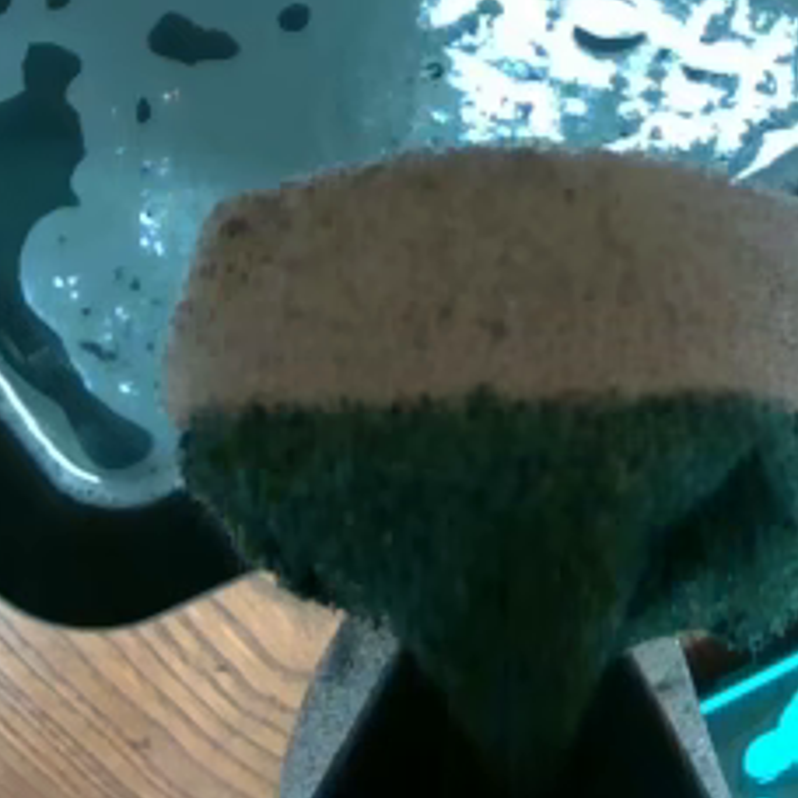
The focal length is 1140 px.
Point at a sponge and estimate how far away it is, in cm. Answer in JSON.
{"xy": [554, 411], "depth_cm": 7.2}
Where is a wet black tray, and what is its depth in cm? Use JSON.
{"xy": [96, 561], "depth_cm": 25.6}
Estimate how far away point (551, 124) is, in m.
0.25
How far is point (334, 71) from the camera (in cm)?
23.8
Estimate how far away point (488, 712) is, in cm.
7.1
